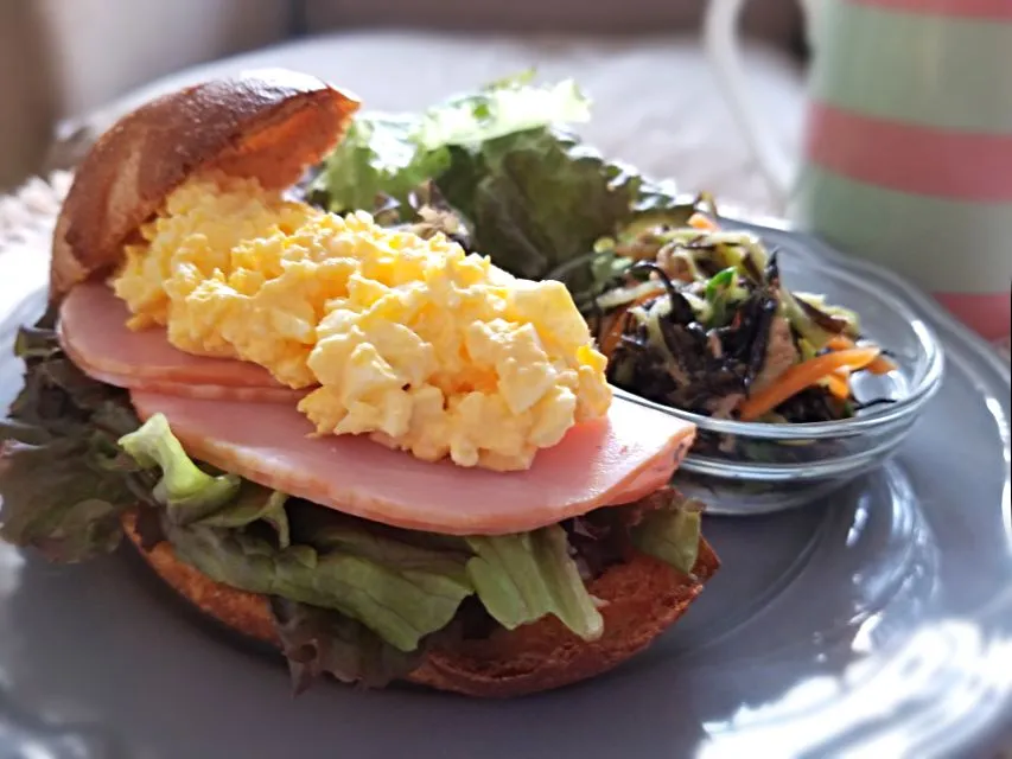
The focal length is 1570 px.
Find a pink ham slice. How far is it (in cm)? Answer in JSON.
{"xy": [431, 486], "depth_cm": 26.3}
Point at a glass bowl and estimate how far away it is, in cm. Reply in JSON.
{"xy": [816, 446], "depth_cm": 31.2}
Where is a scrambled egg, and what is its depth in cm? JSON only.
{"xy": [368, 325], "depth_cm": 26.4}
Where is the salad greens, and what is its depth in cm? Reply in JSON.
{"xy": [498, 172], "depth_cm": 38.1}
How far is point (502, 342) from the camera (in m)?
0.261
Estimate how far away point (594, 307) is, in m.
0.352
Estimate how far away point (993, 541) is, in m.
0.307
